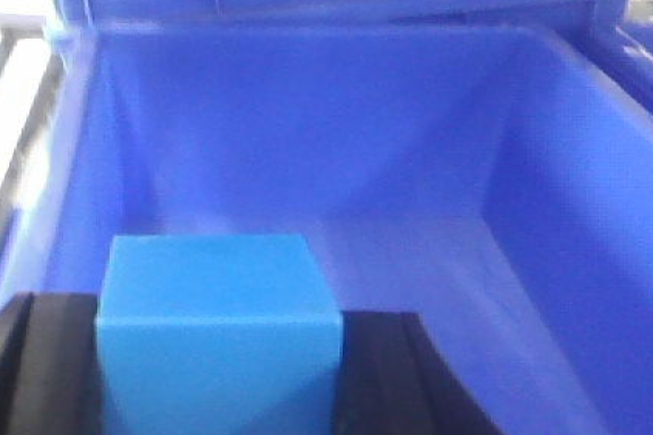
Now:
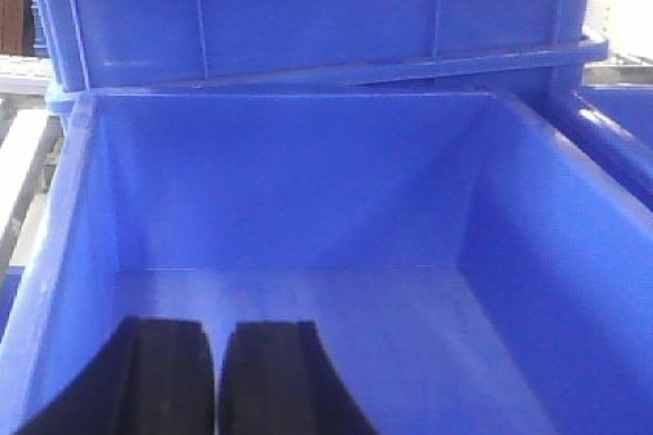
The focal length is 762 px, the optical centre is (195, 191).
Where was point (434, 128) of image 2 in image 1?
[463, 67]
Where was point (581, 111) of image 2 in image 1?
[625, 48]
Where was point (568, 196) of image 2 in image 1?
[611, 143]
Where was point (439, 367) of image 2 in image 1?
[460, 322]
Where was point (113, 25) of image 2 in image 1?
out of view
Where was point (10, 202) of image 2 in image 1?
[13, 139]
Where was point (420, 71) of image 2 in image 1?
[450, 5]
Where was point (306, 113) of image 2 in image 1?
[325, 50]
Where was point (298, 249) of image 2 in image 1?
[313, 195]
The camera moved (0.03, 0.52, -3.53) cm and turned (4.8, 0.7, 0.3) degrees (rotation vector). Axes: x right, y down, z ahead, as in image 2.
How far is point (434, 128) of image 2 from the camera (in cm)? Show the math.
In image 1: (463, 67)
Lens distortion: small
With the camera's turn undone = (463, 67) rotated by (-4.8, -0.7, -0.3) degrees = (449, 131)
Parallax in x = 449 - 434 = 15 px
Pixels from centre = 449 - 195 = 254 px
Depth = (focal length * move right - pixels from centre * move ahead) / parallax = (762 * 0.03 - 254 * (-3.53)) / 15 = (22.86 - (-896.62)) / 15 = 919.48 / 15 = 61.3 cm
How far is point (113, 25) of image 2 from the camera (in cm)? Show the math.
In image 1: out of view, so can't triangulate
Depth by eye: about 59.8 cm
